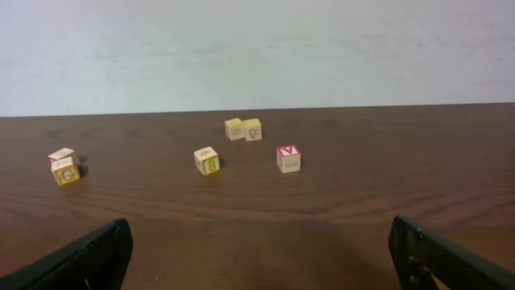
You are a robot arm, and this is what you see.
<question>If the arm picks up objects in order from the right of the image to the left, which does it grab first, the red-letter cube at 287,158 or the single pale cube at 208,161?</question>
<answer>The red-letter cube.</answer>
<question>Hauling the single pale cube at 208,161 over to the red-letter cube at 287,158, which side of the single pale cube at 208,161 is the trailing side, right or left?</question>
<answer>Left.</answer>
